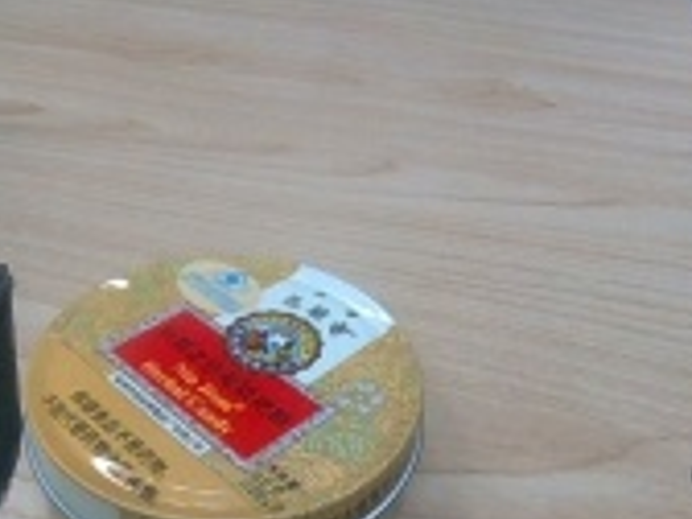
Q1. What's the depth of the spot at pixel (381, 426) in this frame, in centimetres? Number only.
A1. 15.0

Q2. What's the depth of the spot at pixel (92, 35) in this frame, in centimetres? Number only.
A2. 34.1

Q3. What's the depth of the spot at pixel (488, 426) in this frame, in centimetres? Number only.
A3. 18.6

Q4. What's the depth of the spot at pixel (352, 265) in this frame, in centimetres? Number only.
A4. 22.9

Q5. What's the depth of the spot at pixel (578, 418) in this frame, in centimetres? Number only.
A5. 19.1

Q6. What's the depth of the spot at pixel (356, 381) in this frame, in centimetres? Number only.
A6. 15.8

